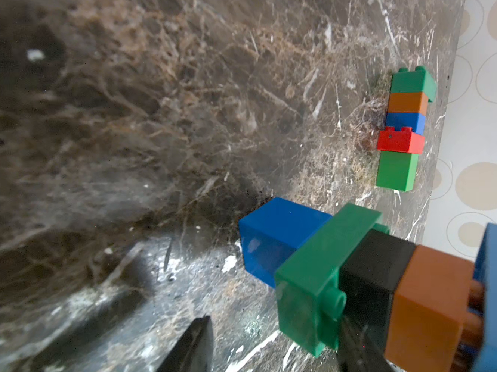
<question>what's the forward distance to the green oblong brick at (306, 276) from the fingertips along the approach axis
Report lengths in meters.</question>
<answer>0.007</answer>
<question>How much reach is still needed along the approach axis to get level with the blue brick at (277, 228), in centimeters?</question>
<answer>3.9</answer>
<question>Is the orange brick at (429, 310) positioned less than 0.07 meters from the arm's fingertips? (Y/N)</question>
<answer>Y</answer>
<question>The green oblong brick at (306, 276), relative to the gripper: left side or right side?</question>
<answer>right</answer>
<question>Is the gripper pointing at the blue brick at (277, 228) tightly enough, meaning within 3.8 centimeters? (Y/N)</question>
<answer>Y</answer>
